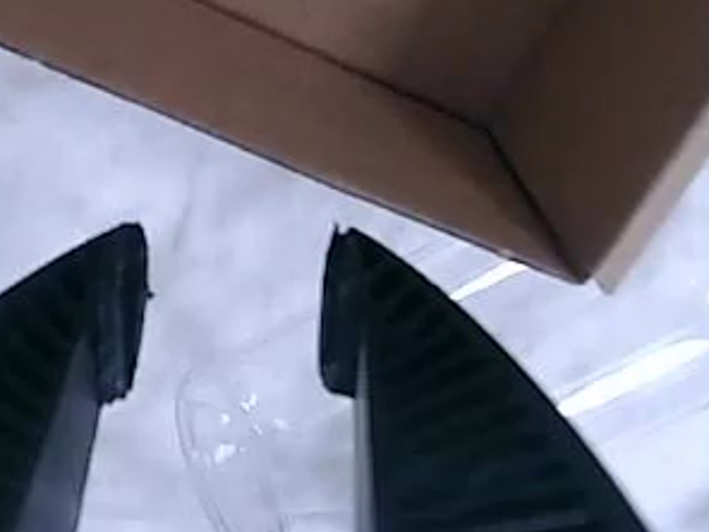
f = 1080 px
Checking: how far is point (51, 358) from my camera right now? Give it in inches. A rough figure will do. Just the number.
4
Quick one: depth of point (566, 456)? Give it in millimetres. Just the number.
103
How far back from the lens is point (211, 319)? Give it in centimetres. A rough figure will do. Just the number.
20
